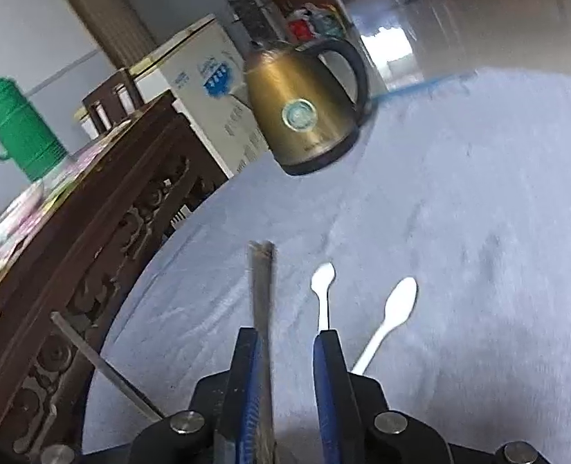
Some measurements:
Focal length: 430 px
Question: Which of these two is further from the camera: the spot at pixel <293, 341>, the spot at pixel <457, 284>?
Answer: the spot at pixel <293, 341>

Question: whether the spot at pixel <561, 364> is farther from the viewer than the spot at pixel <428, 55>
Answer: nope

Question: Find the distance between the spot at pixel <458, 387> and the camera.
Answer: 0.303 m

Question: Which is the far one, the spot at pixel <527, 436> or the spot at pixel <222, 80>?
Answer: the spot at pixel <222, 80>

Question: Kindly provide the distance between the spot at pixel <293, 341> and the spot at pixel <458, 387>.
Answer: 0.190 m

